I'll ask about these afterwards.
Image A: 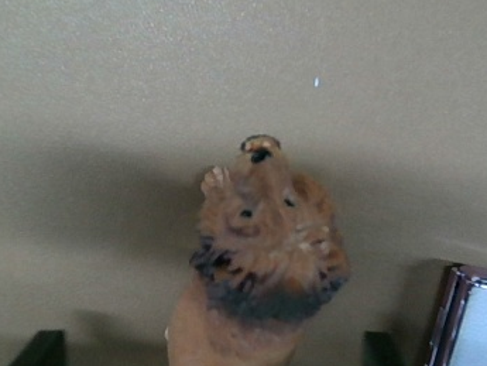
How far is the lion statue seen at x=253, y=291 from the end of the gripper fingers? 6.1 cm.
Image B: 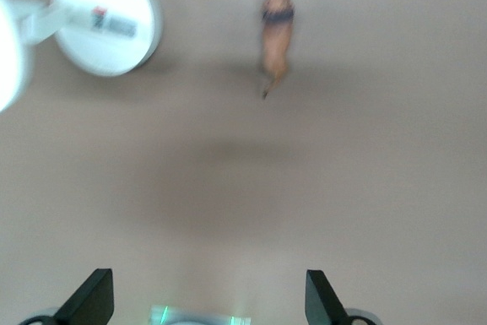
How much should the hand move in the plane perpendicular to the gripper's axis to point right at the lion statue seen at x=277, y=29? Right: 5.8 cm and up: 17.7 cm.
